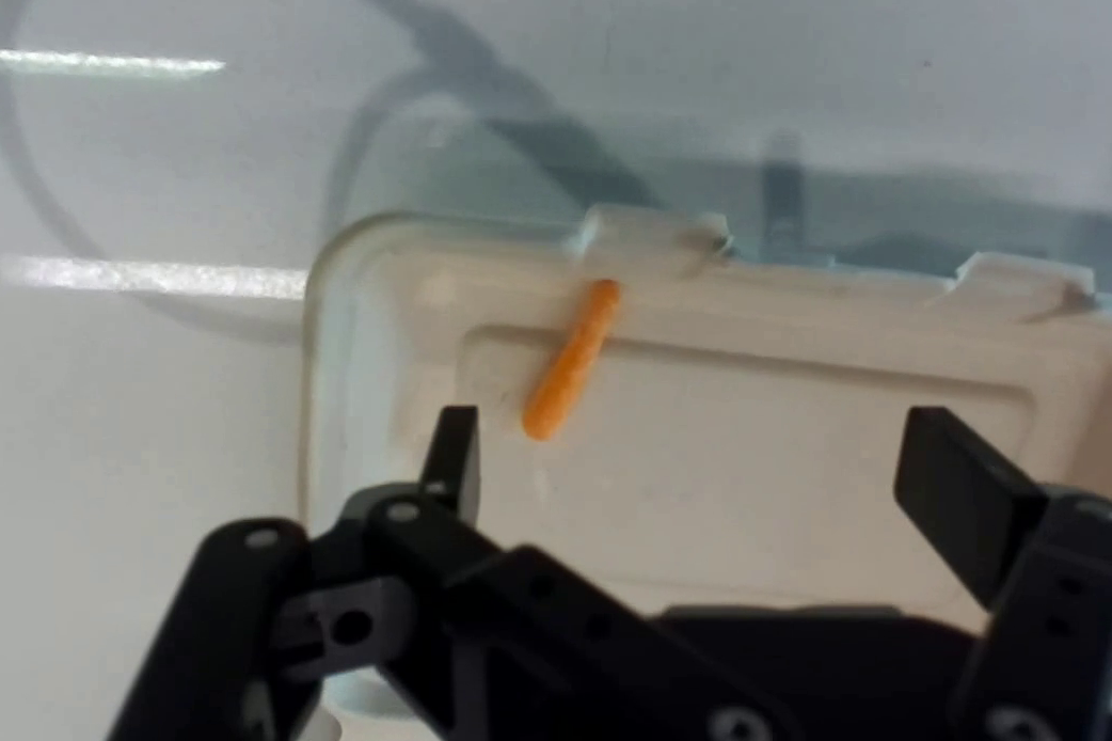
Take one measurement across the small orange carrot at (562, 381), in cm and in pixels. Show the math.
True size ≈ 4.7 cm
Edge pixels: (532, 438), (617, 282)
Size in the image = √((617 − 532)² + (438 − 282)²) = 178 px
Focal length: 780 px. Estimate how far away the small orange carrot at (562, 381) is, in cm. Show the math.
Distance from the camera = focal length × true size ÷ size in the image = 780 × 4.7 ÷ 178 = 20.6 cm
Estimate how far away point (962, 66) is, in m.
0.18
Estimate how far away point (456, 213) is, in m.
0.19
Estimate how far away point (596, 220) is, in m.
0.17
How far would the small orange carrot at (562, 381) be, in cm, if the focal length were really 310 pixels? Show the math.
Distance from the camera = focal length × true size ÷ size in the image = 310 × 4.7 ÷ 178 = 8.2 cm
